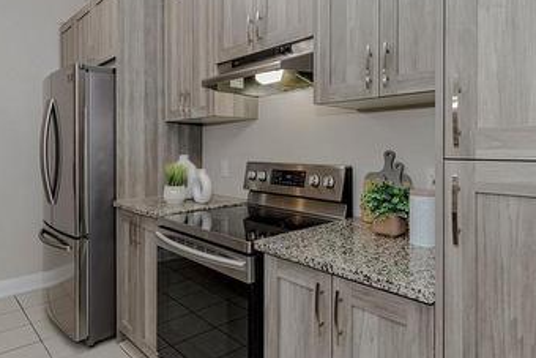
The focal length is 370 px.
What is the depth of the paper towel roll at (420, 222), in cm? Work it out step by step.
Edge pixels: (422, 188), (421, 247)
Real span ≈ 20.9 cm
Span in pixels = √((422 - 421)² + (247 - 188)²) = 59 px
Depth = focal length × real span / span in pixels = 370 × 20.9 / 59 = 131.1 cm
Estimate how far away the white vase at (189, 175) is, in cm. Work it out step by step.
Edge pixels: (181, 154), (193, 199)
Real span ≈ 29.5 cm
Span in pixels = √((193 - 181)² + (199 - 154)²) = 47 px
Depth = focal length × real span / span in pixels = 370 × 29.5 / 47 = 232.2 cm
